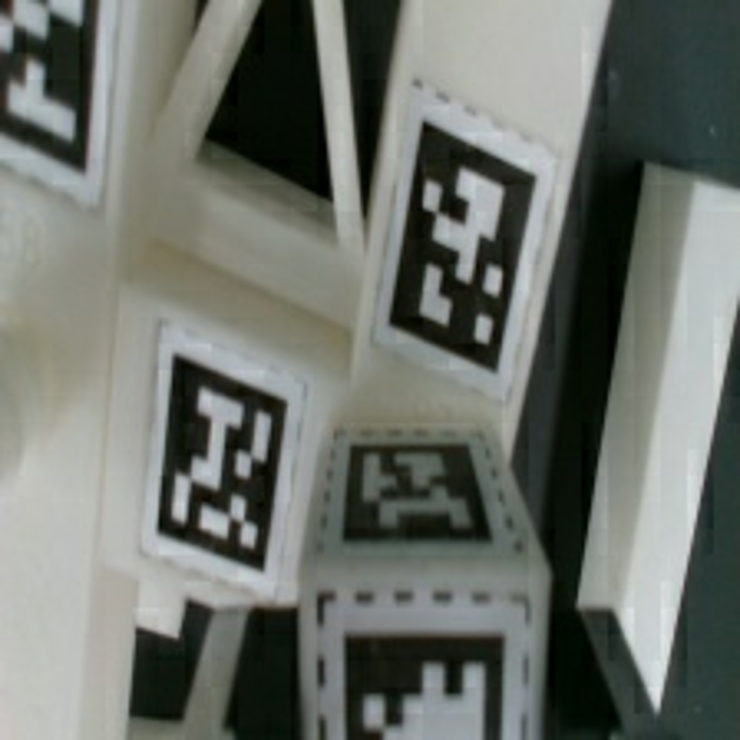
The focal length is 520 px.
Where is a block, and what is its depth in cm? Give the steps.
Location: (424, 596)
Edge pixels: (305, 583), (546, 583)
Apparent span = 546 - 305 = 241 px
Actual span ≈ 2.9 cm
Depth = focal length * actual span / apparent span = 520 * 2.9 / 241 = 6.3 cm
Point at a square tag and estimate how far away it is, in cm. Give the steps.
Location: (470, 193)
Edge pixels: (391, 229), (534, 256)
Apparent span = sqrt((534 - 391)^2 + (256 - 229)^2) = 146 px
Actual span ≈ 2.4 cm
Depth = focal length * actual span / apparent span = 520 * 2.4 / 146 = 8.5 cm
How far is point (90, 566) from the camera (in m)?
0.094
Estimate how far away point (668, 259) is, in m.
0.163
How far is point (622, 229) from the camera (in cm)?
18.8
